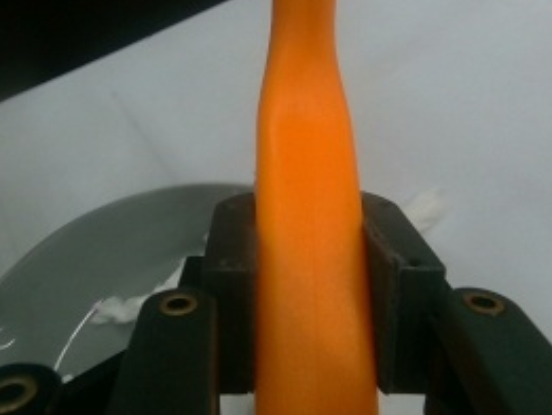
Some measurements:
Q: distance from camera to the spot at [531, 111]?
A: about 10.2 inches
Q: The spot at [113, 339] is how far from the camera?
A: about 8.1 inches
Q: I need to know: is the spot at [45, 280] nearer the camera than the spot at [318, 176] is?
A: no
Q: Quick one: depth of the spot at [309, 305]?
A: about 3.3 inches
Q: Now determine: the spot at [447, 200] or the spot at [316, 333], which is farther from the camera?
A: the spot at [447, 200]
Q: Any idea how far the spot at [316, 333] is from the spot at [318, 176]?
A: about 1.2 inches
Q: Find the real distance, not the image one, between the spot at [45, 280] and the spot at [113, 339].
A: about 1.6 inches
